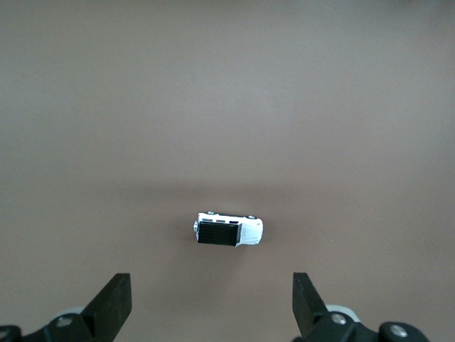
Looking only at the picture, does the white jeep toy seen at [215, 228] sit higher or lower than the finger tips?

higher

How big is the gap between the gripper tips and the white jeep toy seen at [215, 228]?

approx 0.336 meters

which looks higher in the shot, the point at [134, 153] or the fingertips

the point at [134, 153]

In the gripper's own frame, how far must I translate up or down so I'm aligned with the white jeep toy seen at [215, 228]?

down 0.065 meters

